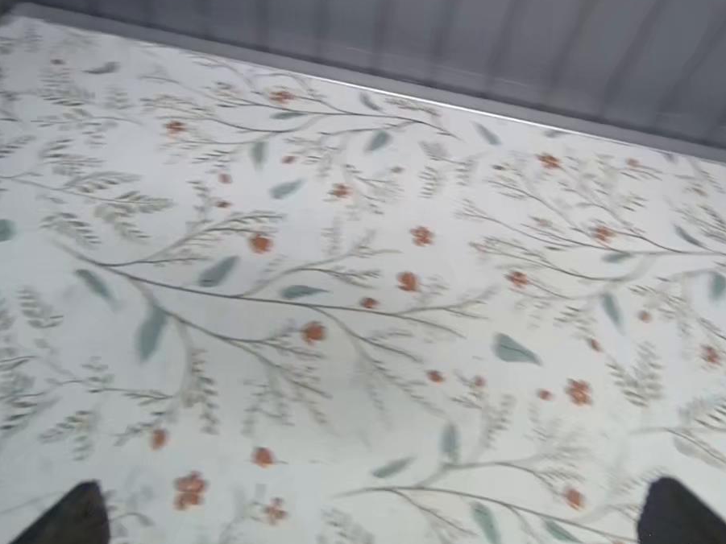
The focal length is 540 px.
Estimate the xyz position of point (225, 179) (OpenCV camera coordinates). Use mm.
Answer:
(-103, -67, 406)

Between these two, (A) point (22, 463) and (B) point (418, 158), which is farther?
(B) point (418, 158)

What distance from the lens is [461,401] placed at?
34.0 cm

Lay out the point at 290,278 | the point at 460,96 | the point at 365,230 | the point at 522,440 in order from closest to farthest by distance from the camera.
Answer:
the point at 522,440 < the point at 290,278 < the point at 365,230 < the point at 460,96

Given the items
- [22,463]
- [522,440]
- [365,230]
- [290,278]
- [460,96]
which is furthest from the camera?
[460,96]

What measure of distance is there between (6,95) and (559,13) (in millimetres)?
461

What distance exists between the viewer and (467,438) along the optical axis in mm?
330

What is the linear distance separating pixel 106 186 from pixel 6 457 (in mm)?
174

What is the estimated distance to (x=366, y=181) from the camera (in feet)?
1.384

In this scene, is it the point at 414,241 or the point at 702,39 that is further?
the point at 702,39

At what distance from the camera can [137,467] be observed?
0.989 feet

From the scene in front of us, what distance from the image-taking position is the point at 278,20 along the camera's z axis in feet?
1.628

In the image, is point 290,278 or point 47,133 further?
point 47,133

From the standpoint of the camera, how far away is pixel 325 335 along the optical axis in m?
0.352

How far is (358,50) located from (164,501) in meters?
0.389

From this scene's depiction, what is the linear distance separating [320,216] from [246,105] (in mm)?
125

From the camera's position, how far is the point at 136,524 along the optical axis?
0.945 ft

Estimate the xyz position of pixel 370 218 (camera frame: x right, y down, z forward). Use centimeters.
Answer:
(0.6, -3.9, 40.4)

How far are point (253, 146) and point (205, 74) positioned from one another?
92 millimetres

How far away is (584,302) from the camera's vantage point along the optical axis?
0.390m

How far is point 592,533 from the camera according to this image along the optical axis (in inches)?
12.28

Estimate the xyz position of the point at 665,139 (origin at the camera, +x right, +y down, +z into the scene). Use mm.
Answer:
(285, -118, 494)

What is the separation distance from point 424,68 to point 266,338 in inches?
11.98
